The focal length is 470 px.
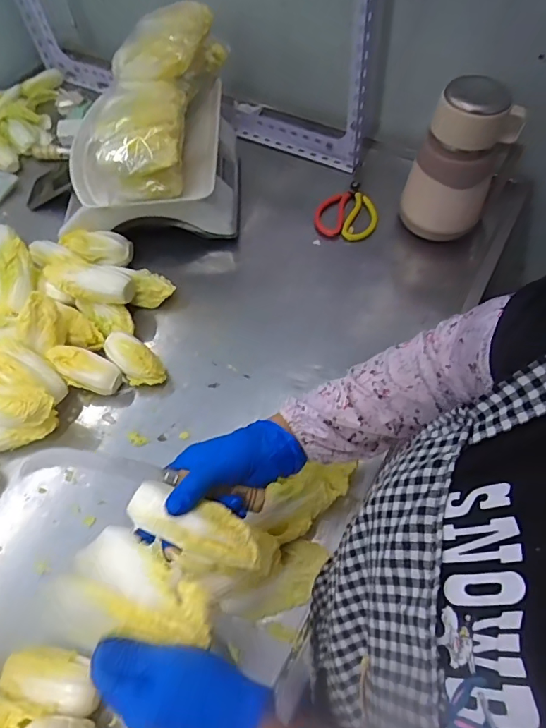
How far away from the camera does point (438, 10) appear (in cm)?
64.4

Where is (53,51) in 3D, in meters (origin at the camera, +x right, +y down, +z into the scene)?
(-0.507, -0.721, 1.083)

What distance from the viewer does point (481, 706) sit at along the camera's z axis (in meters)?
0.20

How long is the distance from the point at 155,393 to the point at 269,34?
0.83 meters

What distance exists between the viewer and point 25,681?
1.508 feet

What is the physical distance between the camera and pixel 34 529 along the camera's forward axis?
23.04 inches

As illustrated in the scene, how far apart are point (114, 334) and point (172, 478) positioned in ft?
1.01

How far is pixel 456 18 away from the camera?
0.65m

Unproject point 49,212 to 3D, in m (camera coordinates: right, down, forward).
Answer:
(-0.416, -0.282, 0.875)

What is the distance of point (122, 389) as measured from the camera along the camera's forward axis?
671mm

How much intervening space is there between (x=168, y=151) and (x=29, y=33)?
29.79 inches

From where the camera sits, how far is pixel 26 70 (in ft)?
3.58

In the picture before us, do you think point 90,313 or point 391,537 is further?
point 90,313

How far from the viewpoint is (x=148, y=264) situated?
2.542 ft

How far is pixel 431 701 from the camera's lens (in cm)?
22.3

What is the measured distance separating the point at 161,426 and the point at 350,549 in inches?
14.60

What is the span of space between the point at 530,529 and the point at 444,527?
1.84 inches

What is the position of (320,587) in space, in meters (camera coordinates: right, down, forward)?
(0.049, 0.232, 0.488)

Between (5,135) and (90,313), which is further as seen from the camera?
(5,135)

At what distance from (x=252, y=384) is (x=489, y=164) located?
1.433 feet

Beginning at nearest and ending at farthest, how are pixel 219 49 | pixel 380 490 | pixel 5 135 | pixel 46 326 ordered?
pixel 380 490
pixel 46 326
pixel 219 49
pixel 5 135

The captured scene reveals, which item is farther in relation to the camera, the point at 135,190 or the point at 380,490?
the point at 135,190

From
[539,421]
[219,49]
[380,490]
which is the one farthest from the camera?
[219,49]
